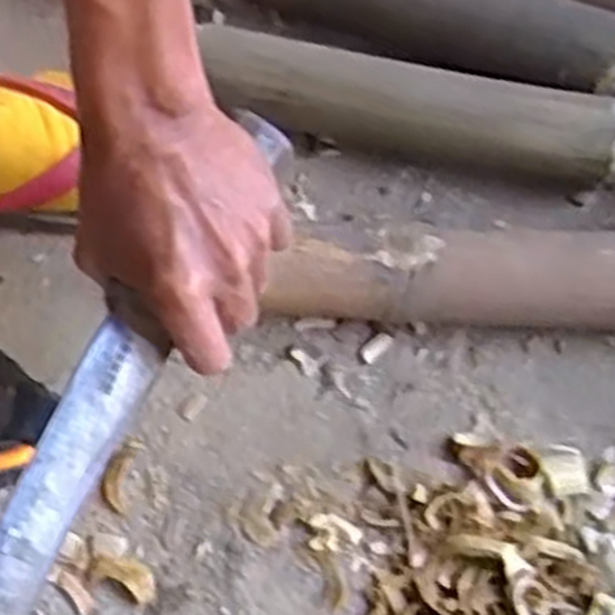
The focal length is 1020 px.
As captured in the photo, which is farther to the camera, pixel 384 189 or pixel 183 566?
pixel 384 189

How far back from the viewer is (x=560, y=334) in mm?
535

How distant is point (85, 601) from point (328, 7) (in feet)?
1.17

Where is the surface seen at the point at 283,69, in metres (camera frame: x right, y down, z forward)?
(-0.013, -0.126, 0.540)

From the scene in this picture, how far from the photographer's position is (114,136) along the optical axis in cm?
38.4

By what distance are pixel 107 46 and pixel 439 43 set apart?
0.26 m

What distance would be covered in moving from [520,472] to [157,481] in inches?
6.84

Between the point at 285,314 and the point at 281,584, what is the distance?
0.442ft

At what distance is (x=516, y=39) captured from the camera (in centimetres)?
56.1

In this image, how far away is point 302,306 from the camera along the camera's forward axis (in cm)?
51.1

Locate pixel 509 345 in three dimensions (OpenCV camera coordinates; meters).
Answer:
(0.101, 0.019, 0.535)

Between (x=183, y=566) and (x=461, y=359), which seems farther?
(x=461, y=359)

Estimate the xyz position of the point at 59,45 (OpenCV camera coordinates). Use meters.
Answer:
(-0.150, -0.159, 0.602)

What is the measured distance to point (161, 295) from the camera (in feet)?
1.29

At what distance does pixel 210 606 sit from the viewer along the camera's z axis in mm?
469

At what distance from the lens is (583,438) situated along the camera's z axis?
0.52 metres

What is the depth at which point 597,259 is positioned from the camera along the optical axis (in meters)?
0.50

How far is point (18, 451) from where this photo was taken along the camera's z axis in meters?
0.46

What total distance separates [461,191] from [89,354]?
249 mm

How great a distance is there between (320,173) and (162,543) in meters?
0.22
